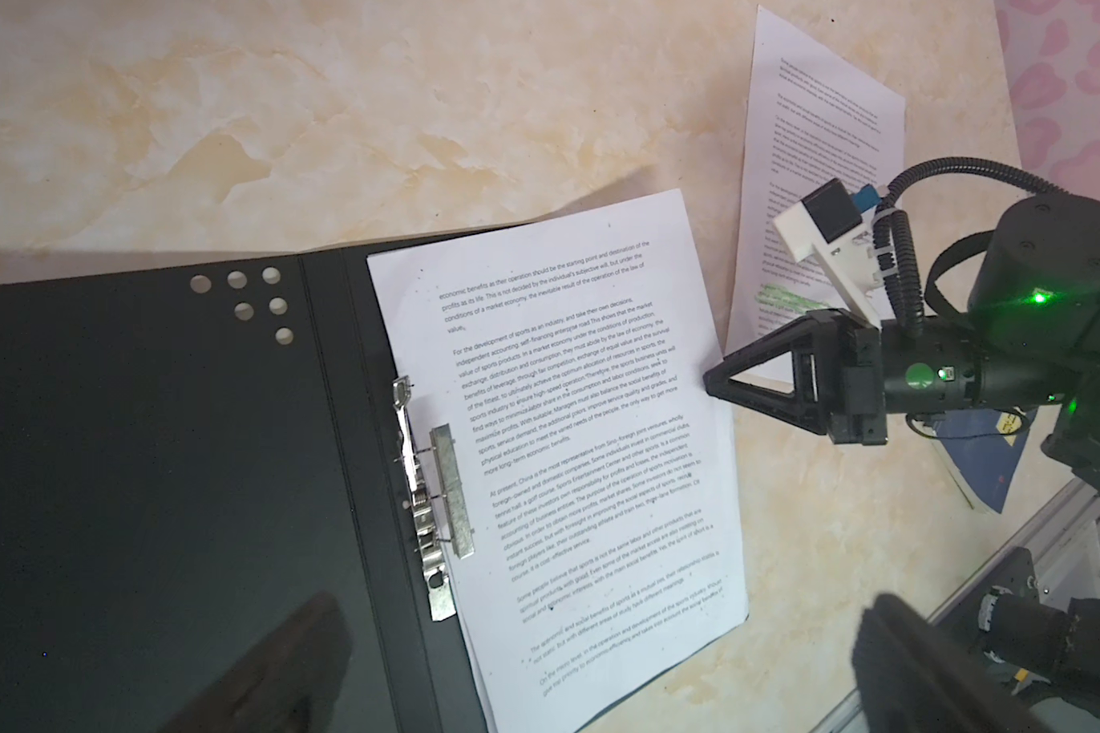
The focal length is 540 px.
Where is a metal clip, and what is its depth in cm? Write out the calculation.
Position in the image: (436, 576)
Opposite edges: (394, 381), (441, 620)
Size in the image = sqrt((441 - 394)**2 + (620 - 381)**2) = 244 px
Physical size ~ 13.3 cm
Distance = focal length * physical size / size in the image = 540 * 13.3 / 244 = 29.4 cm
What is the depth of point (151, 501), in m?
0.25
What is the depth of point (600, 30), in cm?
38.6
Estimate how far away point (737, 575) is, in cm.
41.6
